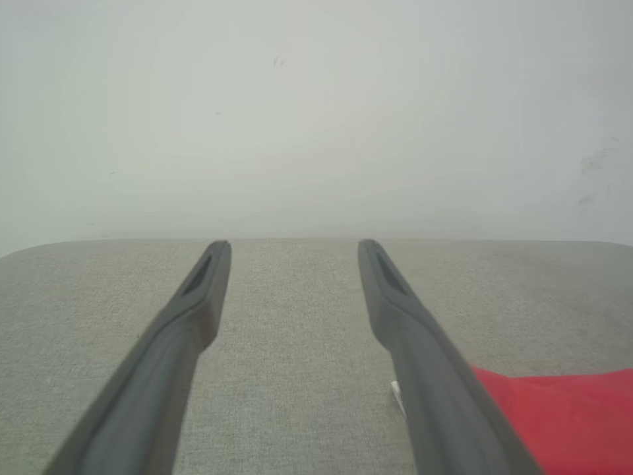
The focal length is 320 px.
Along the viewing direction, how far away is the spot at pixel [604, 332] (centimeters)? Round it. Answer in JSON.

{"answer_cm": 34}

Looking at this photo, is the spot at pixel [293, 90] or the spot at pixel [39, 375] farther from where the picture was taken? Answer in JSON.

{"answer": "spot at pixel [293, 90]"}

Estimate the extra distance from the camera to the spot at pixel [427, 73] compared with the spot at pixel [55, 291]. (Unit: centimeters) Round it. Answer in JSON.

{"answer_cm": 26}

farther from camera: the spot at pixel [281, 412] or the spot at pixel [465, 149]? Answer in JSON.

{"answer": "spot at pixel [465, 149]"}

